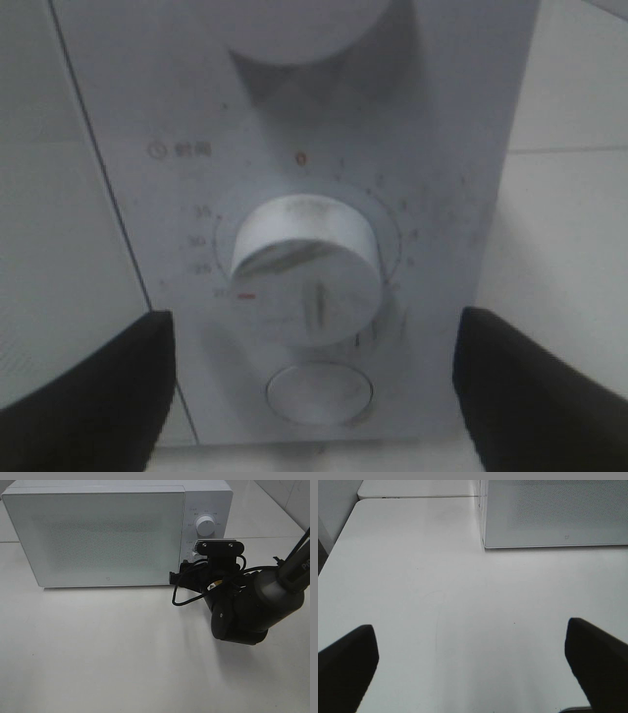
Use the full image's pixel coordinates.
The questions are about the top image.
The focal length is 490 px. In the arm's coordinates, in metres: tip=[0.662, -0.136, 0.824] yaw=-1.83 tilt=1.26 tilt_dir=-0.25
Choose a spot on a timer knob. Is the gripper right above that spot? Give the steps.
Timer knob: at (303, 271)
Going straight down, the gripper lands at: (314, 345)
Offset right in the image: about -0.002 m
Offset up in the image: about 0.005 m
Image right, in the arm's axes = (cos(yaw), sin(yaw)) = (cos(-1.83), sin(-1.83)) = (-0.256, -0.967)
Image up, in the arm's axes = (-sin(yaw), cos(yaw)) = (0.967, -0.256)
Move = offset right * image right + offset up * image up = -0.002 * (-0.256, -0.967) + 0.005 * (0.967, -0.256) = (0.005, 0.001) m
New position = tip + move = (0.662, -0.136) + (0.005, 0.001) = (0.667, -0.135) m
Length of the move = sqrt(0.005^2 + 0.001^2) = 0.005 m
Lined up (within 0.02 m)? 0.005 < 0.02, so yes
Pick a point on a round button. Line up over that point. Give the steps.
Round button: at (320, 392)
Going straight down, the gripper lands at: (314, 345)
Offset right in the image: about 0.002 m
Offset up in the image: about 0.017 m (measured in the arm's xy plane; from this camera angle, the point appears below the landing spot)
Image right, in the arm's axes = (cos(yaw), sin(yaw)) = (cos(-1.83), sin(-1.83)) = (-0.256, -0.967)
Image up, in the arm's axes = (-sin(yaw), cos(yaw)) = (0.967, -0.256)
Move = offset right * image right + offset up * image up = 0.002 * (-0.256, -0.967) + 0.017 * (0.967, -0.256) = (0.016, -0.006) m
New position = tip + move = (0.662, -0.136) + (0.016, -0.006) = (0.678, -0.142) m
Length of the move = sqrt(0.016^2 + (-0.006)^2) = 0.017 m
Already lined up (within 0.02 m)? 0.017 < 0.02, so yes
